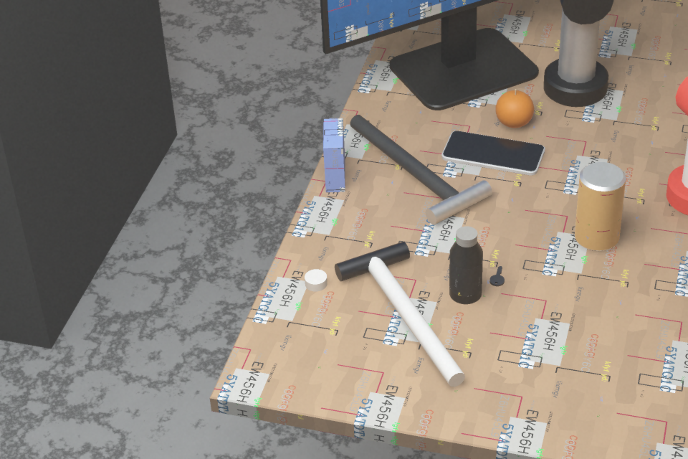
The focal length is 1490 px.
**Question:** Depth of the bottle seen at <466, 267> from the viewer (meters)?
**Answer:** ~2.08 m

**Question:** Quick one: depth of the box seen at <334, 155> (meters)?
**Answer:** ~2.28 m

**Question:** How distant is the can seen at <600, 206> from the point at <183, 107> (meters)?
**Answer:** ~2.11 m

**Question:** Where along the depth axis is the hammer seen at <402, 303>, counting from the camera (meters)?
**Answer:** ~2.10 m

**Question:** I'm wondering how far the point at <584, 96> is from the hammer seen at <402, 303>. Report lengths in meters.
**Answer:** ~0.58 m

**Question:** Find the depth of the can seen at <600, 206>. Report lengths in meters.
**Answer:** ~2.14 m

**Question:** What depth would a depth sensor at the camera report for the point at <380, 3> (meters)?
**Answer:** ~2.39 m

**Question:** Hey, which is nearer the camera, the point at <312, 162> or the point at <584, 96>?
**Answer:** the point at <584, 96>

